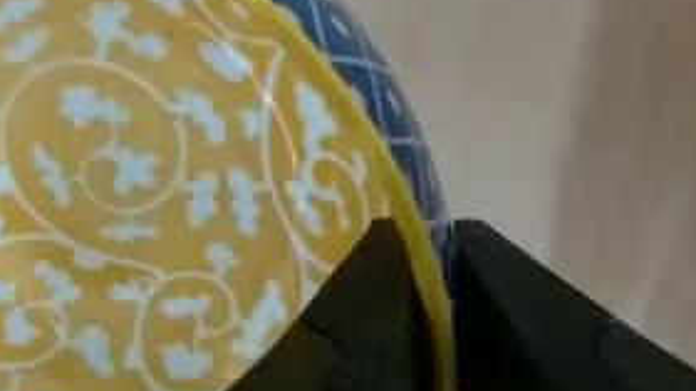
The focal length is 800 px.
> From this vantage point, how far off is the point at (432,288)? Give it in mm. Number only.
86
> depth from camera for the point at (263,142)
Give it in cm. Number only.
13.9
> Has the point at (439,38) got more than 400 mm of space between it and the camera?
no
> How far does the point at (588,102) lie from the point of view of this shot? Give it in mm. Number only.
260
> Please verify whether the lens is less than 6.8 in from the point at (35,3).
yes
